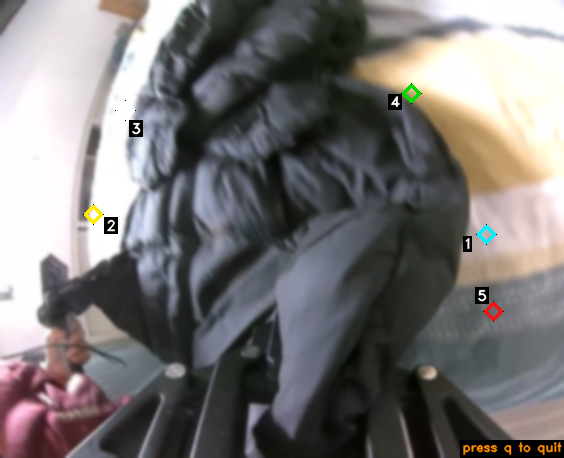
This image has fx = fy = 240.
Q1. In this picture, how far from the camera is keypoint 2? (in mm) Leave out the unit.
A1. 857

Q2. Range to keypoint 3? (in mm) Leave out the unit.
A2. 741

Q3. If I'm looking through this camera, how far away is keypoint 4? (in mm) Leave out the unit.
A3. 169

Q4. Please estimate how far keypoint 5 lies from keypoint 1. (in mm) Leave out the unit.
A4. 62

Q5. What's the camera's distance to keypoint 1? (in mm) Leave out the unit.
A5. 136

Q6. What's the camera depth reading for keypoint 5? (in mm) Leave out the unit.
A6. 129

